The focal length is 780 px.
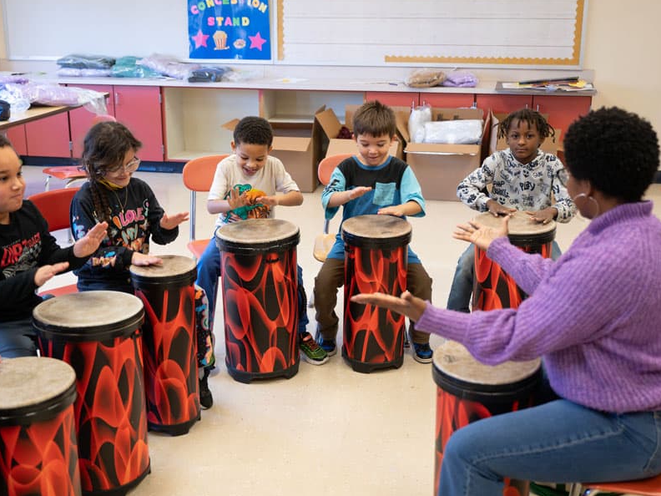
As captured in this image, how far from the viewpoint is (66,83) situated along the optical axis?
6.26 metres

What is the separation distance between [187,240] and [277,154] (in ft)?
4.91

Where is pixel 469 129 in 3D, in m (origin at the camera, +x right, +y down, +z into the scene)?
(1.00, -0.85, 5.69)

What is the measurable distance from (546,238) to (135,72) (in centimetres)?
448

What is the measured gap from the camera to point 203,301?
9.26 feet

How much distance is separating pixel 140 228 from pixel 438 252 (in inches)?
86.1

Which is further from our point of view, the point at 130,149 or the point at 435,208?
the point at 435,208

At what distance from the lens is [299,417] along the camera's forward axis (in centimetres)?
282

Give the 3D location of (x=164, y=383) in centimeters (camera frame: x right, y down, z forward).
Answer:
(-56, 45, 261)

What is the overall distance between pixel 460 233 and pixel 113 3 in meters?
5.32

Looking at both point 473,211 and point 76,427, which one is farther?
point 473,211

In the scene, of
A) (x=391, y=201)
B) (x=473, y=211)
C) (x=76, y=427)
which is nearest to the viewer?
(x=76, y=427)

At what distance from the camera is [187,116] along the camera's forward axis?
6830 millimetres

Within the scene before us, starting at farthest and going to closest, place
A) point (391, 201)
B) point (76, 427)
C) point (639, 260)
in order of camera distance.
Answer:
point (391, 201)
point (76, 427)
point (639, 260)

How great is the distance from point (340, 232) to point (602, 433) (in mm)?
1623

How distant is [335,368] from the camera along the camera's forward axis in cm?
320

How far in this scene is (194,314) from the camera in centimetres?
262

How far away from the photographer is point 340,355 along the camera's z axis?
3.32 metres

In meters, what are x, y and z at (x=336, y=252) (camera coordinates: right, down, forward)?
(0.03, 0.02, 3.27)

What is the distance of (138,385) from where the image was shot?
230 cm

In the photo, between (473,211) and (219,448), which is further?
(473,211)

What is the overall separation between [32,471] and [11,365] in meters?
0.28

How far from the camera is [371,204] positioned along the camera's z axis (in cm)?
328
